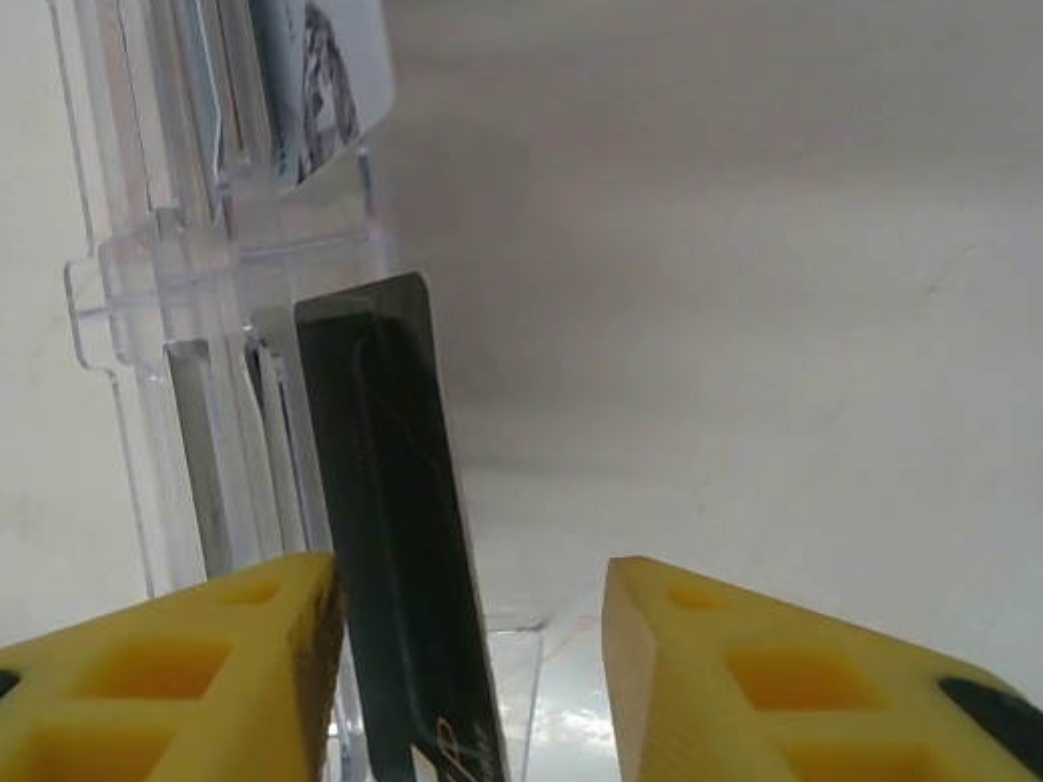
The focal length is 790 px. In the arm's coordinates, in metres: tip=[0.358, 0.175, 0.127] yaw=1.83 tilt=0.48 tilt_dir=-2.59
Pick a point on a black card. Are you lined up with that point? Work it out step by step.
Black card: pixel (394, 490)
Spot straight below the gripper: (481, 568)
Offset right in the image ~ -0.012 m
Offset up in the image ~ 0.008 m
Image right, in the arm's axes = (cos(yaw), sin(yaw)) = (cos(1.83), sin(1.83)) = (-0.256, 0.967)
Image up, in the arm's axes = (-sin(yaw), cos(yaw)) = (-0.967, -0.256)
Move = offset right * image right + offset up * image up = -0.012 * (-0.256, 0.967) + 0.008 * (-0.967, -0.256) = (-0.005, -0.014) m
Goal = tip + move = (0.358, 0.175) + (-0.005, -0.014) = (0.353, 0.161) m
Length of the move = sqrt((-0.005)**2 + (-0.014)**2) = 0.015 m
Lined up (within 0.02 m)? 0.015 < 0.02, so yes
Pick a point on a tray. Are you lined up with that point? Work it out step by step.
Tray: pixel (127, 309)
Spot straight below the gripper: (481, 568)
Offset right in the image ~ -0.113 m
Offset up in the image ~ 0.032 m
Image right, in the arm's axes = (cos(yaw), sin(yaw)) = (cos(1.83), sin(1.83)) = (-0.256, 0.967)
Image up, in the arm's axes = (-sin(yaw), cos(yaw)) = (-0.967, -0.256)
Move = offset right * image right + offset up * image up = -0.113 * (-0.256, 0.967) + 0.032 * (-0.967, -0.256) = (-0.002, -0.117) m
Goal = tip + move = (0.358, 0.175) + (-0.002, -0.117) = (0.356, 0.058) m
Length of the move = sqrt((-0.002)**2 + (-0.117)**2) = 0.117 m
Lined up (within 0.02 m)? 0.117 >= 0.02, so no
